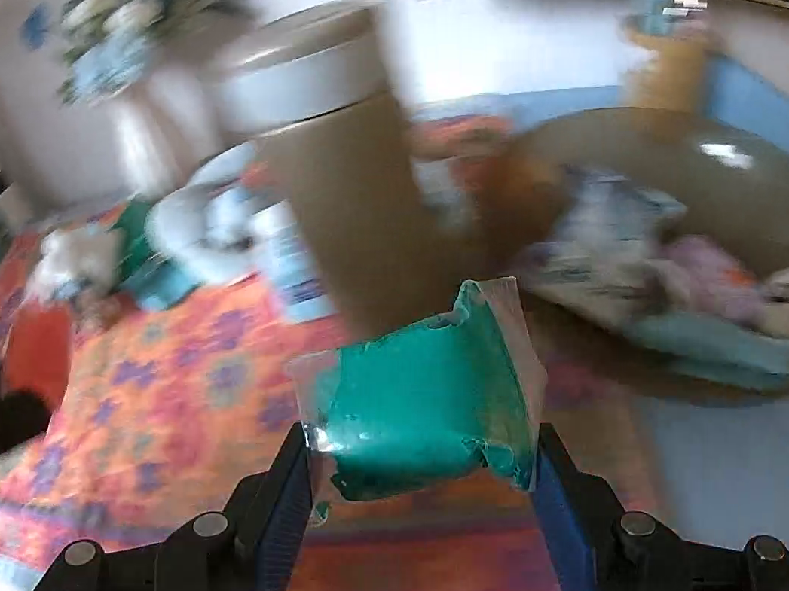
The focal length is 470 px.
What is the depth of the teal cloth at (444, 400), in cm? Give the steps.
Real size ≈ 5.2 cm
Edge pixels: (321, 439), (518, 378)
Apparent size = √((518 - 321)² + (439 - 378)²) = 206 px
Depth = focal length × real size / apparent size = 470 × 5.2 / 206 = 11.9 cm
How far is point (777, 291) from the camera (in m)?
0.23
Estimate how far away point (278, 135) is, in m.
0.16
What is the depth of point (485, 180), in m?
0.29
